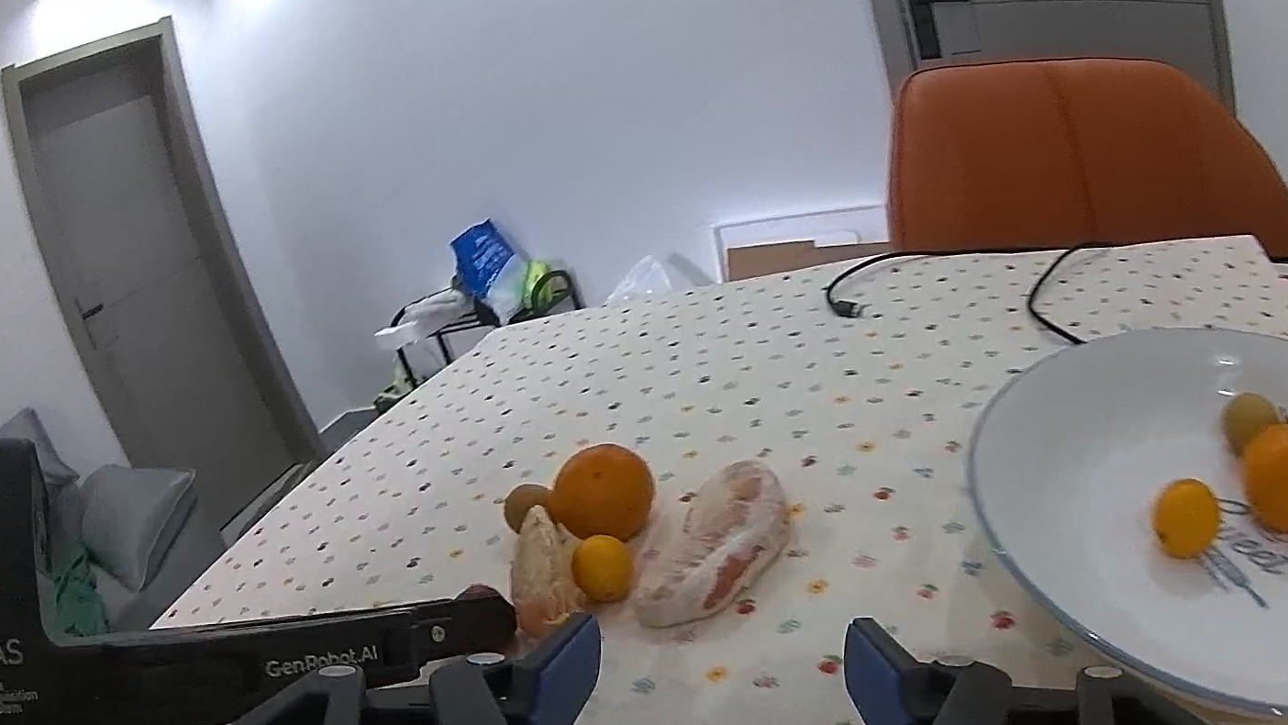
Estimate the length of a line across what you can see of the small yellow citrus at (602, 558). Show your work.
True span: about 2.5 cm
Edges: (602, 535), (602, 602)
Apparent span = 602 - 535 = 67 px
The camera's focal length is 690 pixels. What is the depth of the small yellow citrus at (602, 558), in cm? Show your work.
Distance from the camera = focal length * true span / apparent span = 690 * 2.5 / 67 = 25.7 cm
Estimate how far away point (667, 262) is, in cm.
175.0
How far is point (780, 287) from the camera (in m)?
0.53
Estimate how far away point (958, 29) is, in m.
1.30
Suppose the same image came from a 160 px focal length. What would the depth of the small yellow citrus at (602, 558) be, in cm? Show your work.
Distance from the camera = focal length * true span / apparent span = 160 * 2.5 / 67 = 6.0 cm
